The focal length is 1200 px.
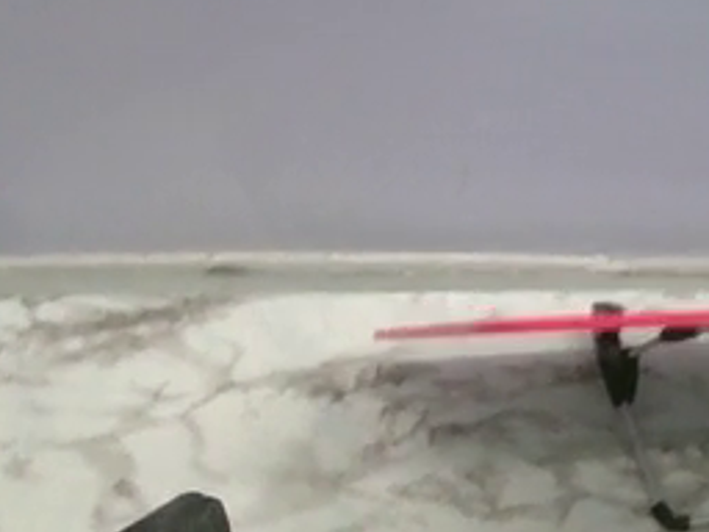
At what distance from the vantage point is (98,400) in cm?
74.2

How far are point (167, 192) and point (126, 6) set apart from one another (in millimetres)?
133

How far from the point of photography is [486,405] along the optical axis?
0.749m

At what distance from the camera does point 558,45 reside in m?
0.738

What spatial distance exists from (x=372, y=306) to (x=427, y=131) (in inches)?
4.78

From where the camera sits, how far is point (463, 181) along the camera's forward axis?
809mm

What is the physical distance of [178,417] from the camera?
2.409 feet

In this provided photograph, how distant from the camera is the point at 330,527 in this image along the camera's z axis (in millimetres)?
678

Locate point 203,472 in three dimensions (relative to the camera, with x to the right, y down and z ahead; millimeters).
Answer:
(-83, 119, 705)

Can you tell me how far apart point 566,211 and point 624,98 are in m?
0.098

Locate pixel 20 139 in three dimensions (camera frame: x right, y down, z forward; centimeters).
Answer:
(-19.4, -7.3, 77.3)

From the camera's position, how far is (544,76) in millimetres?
753

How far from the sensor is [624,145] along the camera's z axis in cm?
79.4

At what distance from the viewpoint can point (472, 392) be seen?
2.481ft

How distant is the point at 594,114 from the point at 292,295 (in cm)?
23.1

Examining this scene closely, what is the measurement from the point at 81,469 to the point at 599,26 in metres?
0.399

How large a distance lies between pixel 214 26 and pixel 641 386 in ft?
1.118

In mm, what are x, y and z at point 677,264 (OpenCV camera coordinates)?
(236, -2, 858)
